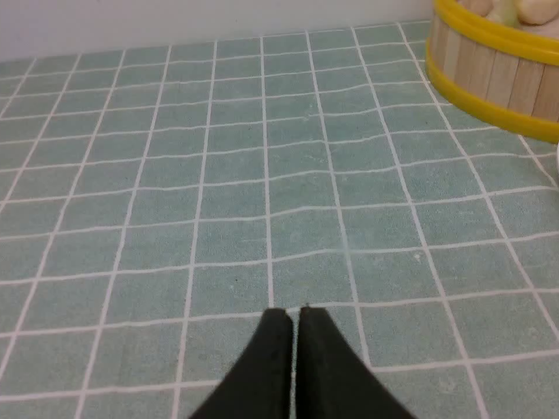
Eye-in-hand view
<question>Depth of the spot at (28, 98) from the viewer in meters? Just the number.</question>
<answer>0.473</answer>
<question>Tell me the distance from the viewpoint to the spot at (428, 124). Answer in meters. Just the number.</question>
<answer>0.401</answer>
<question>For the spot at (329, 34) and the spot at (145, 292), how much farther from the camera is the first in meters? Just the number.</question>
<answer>0.236</answer>
